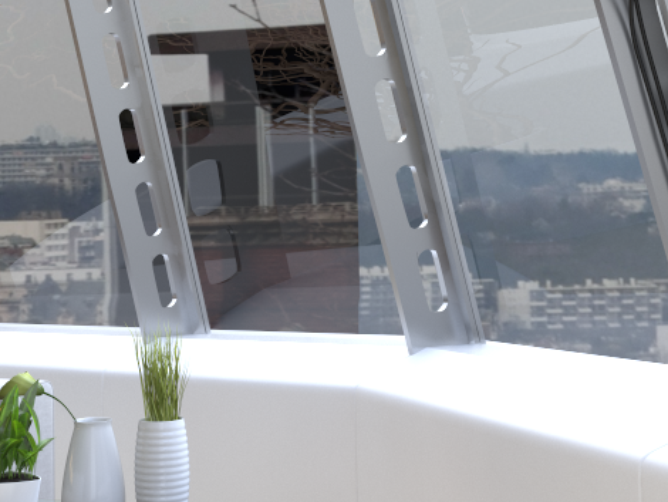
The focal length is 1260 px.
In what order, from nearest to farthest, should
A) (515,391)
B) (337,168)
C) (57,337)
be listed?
(515,391) < (337,168) < (57,337)

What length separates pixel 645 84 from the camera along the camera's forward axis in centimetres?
263

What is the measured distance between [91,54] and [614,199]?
7.32 feet

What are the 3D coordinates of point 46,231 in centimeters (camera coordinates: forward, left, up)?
(555, 126, 9)

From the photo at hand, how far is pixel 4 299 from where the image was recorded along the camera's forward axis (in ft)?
19.2

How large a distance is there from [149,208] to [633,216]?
2.39m

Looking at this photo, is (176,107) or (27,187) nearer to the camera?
(176,107)

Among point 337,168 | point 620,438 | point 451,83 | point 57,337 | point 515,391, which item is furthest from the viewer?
point 57,337

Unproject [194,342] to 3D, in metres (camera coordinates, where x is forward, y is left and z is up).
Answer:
(4.87, 0.54, -0.35)

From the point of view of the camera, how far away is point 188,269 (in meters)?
5.09

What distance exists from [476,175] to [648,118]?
139 centimetres

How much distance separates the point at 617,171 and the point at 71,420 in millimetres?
2499

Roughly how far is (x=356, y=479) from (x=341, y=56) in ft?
4.44

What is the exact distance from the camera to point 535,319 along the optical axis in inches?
156

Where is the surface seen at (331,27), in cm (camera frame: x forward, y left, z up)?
(400, 1, 72)

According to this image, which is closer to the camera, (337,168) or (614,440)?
(614,440)

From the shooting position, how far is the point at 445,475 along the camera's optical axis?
3.48 m

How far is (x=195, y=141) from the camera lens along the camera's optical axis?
4.88 metres

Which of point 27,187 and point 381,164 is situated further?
point 27,187

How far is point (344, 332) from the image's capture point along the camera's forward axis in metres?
4.75

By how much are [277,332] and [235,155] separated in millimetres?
712

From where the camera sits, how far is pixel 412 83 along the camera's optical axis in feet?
13.7

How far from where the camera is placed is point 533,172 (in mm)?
3699
